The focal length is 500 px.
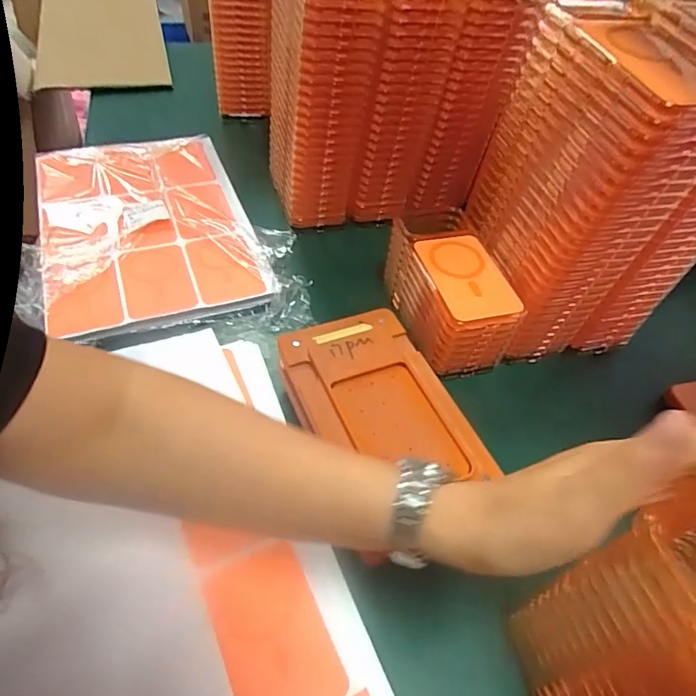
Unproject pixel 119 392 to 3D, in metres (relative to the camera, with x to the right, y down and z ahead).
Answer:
(-0.129, 0.025, 0.280)

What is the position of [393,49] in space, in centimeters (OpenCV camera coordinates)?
(4.5, -29.3, 48.8)

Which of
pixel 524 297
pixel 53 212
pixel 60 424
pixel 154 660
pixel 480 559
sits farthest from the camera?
pixel 53 212

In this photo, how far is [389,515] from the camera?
0.248m

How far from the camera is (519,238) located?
1.508ft

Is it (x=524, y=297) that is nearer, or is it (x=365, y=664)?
(x=365, y=664)

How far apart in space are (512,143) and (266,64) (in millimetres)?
493

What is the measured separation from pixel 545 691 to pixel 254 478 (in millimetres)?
229

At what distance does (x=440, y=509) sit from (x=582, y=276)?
27.7 cm

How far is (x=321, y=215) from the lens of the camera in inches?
24.77

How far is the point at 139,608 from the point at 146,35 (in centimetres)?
96.0

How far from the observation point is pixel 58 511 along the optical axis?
0.356 m

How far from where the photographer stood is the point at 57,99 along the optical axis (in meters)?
0.664

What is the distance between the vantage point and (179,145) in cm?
71.9

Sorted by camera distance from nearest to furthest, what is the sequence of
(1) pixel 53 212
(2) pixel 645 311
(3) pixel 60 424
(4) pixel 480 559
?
(4) pixel 480 559 → (3) pixel 60 424 → (2) pixel 645 311 → (1) pixel 53 212

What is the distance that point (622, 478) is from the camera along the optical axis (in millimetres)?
194

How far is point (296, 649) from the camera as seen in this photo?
0.336 metres

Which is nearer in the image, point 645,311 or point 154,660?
point 154,660

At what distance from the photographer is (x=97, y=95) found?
0.874 meters

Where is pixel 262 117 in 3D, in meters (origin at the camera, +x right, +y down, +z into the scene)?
(-0.140, -0.380, 0.818)

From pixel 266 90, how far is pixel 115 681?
79.9 centimetres

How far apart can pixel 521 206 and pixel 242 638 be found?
41.3 centimetres

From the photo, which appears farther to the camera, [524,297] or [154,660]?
[524,297]
